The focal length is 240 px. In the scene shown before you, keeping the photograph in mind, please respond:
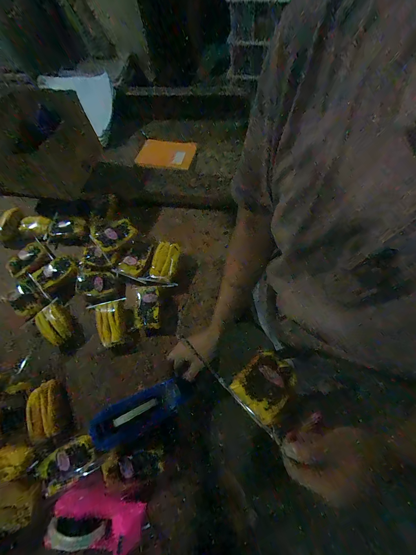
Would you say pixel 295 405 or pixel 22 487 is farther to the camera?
pixel 22 487

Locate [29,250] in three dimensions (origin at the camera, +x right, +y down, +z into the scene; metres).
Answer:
(-0.499, -0.075, 0.670)

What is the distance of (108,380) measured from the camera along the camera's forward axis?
53.5cm

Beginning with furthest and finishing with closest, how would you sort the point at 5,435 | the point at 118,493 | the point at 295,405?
the point at 5,435 > the point at 118,493 > the point at 295,405

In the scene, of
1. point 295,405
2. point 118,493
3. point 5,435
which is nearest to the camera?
point 295,405

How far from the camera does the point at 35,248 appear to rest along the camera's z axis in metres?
0.67

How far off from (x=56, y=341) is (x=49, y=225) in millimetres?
337

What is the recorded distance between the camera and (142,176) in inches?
26.11

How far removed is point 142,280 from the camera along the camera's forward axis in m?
0.62

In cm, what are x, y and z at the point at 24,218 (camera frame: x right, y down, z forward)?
(-52.5, -16.8, 68.4)

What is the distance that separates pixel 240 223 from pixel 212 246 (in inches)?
4.50

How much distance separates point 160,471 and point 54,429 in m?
0.24

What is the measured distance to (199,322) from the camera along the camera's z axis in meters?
0.61

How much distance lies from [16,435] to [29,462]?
0.07m

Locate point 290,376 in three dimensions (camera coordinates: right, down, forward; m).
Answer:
(0.122, 0.146, 0.351)

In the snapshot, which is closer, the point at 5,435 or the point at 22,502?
the point at 22,502

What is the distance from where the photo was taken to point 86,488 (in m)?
0.43

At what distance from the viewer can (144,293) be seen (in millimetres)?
604

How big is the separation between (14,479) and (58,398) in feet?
0.47

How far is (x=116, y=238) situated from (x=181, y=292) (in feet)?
0.73

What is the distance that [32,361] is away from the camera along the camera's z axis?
0.56 m

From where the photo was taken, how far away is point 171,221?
69.2cm
